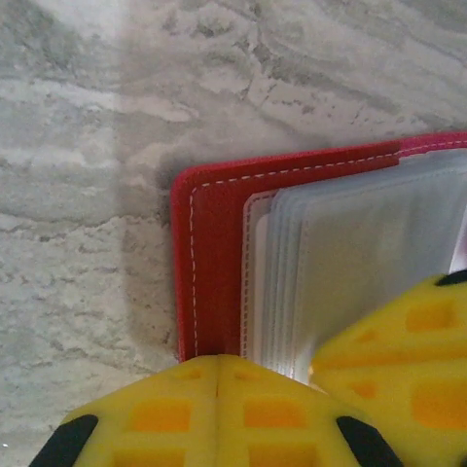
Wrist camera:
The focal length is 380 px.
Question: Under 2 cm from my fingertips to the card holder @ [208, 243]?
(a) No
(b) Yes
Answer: a

